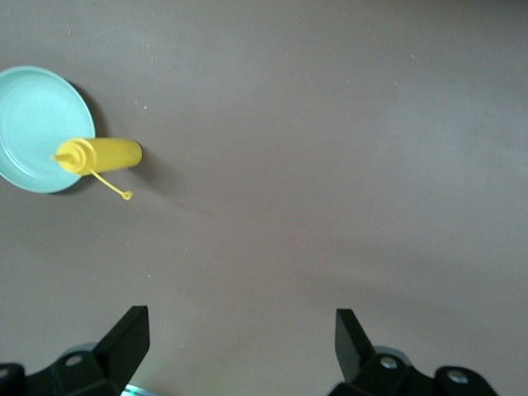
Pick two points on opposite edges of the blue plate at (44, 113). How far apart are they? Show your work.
Physical span ≈ 19.7 cm
Opposite edges: (47, 70), (47, 192)
Span in the image = 192 − 70 = 122 px
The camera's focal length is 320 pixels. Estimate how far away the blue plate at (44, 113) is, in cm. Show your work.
Distance from the camera = focal length × physical span / span in the image = 320 × 19.7 / 122 = 51.7 cm
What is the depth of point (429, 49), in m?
0.478
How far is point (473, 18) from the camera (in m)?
0.467
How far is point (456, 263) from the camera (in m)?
0.536
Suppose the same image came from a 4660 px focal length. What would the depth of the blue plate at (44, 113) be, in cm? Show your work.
Distance from the camera = focal length × physical span / span in the image = 4660 × 19.7 / 122 = 752.5 cm
